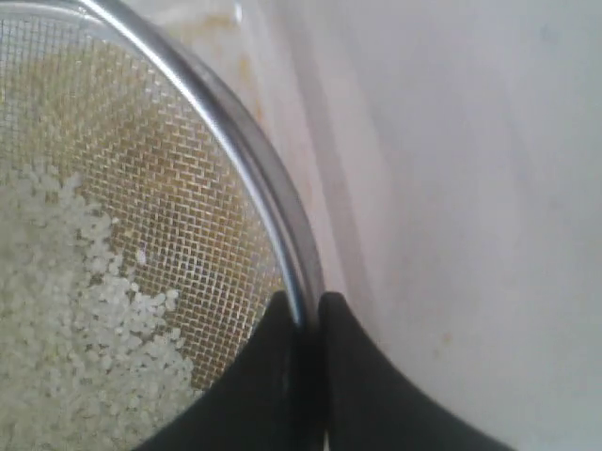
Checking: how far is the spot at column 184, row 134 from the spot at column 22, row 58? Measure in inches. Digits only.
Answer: 2.2
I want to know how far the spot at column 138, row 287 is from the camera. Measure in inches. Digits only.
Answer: 5.9
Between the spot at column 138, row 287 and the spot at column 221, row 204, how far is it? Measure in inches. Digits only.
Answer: 1.6
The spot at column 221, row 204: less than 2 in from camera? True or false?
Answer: False
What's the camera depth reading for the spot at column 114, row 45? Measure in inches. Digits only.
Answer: 5.4
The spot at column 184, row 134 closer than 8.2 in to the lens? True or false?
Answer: True
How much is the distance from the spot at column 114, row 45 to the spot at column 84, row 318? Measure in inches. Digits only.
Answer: 3.4
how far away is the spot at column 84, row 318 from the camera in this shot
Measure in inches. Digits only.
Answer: 6.0
